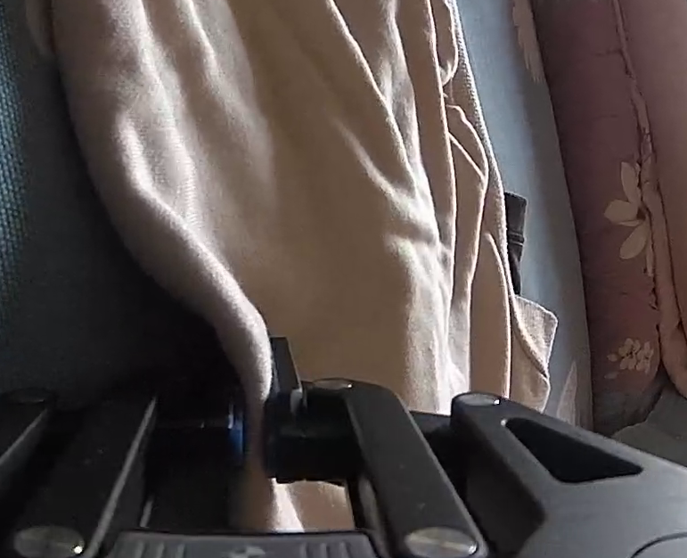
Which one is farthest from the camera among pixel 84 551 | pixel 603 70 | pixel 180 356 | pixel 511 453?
pixel 603 70

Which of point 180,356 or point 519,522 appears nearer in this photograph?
point 519,522

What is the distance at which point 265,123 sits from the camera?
0.157 meters

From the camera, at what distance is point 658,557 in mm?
59

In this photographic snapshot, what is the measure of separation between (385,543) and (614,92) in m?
0.837

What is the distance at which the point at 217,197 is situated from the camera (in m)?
0.142

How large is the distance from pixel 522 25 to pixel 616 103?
208 millimetres

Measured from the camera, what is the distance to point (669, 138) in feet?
2.578

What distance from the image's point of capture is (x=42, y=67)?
11.3 centimetres

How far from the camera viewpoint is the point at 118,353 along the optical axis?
126 mm

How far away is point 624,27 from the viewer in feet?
2.529

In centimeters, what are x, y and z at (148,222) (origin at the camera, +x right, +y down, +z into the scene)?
(-3.5, -1.0, 11.7)

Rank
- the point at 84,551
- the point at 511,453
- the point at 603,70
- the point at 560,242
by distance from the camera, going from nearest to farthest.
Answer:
the point at 84,551 → the point at 511,453 → the point at 560,242 → the point at 603,70

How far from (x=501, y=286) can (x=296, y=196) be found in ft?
0.557

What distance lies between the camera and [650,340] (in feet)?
2.732

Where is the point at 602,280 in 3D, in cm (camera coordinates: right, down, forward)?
(33.7, 0.9, 81.6)

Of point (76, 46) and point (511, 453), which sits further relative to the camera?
point (76, 46)

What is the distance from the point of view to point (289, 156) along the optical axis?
0.530ft

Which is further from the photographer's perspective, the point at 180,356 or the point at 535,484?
the point at 180,356

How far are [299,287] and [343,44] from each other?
65mm

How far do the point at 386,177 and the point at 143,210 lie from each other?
0.077 metres

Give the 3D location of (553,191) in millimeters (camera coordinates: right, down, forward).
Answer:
(224, -87, 673)

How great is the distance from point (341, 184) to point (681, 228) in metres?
0.790
